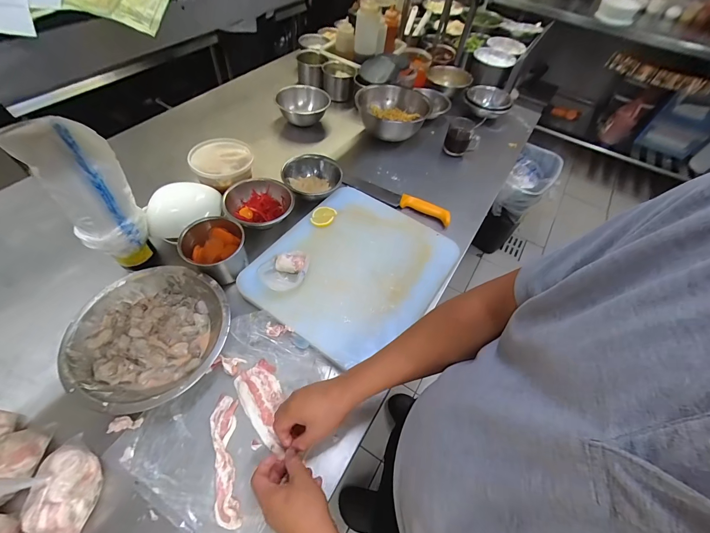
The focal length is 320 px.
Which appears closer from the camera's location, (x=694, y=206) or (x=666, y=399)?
(x=666, y=399)

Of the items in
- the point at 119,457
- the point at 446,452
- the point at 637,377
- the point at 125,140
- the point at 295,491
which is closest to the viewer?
the point at 637,377

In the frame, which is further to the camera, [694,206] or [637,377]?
[694,206]

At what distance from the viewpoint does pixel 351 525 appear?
1119 millimetres

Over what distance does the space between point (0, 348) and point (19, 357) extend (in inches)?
1.51

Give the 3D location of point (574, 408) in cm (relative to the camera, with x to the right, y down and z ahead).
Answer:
(15.1, 9.7, 21.9)

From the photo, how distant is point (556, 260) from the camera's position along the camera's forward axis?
12.99 inches

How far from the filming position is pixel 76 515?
1.338 feet

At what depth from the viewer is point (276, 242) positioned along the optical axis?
708 mm

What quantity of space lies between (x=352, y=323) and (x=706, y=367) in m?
0.476

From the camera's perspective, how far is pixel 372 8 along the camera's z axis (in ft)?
3.885

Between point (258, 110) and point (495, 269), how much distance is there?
1.532 metres

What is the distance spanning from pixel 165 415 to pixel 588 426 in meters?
0.569

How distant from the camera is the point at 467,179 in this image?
0.975m

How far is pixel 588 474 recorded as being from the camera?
0.190 m

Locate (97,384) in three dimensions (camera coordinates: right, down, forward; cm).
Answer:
(-40.5, 18.5, 50.1)

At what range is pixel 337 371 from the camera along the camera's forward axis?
0.580 m

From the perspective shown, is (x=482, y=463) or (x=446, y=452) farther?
(x=446, y=452)

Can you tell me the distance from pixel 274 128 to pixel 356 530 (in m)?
1.395

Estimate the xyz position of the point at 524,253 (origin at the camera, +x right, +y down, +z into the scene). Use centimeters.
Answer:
(108.3, -8.2, 203.4)

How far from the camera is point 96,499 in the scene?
44.6 cm

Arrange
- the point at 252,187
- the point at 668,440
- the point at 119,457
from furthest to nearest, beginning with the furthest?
the point at 252,187 → the point at 119,457 → the point at 668,440

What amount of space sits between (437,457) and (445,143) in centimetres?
93.9
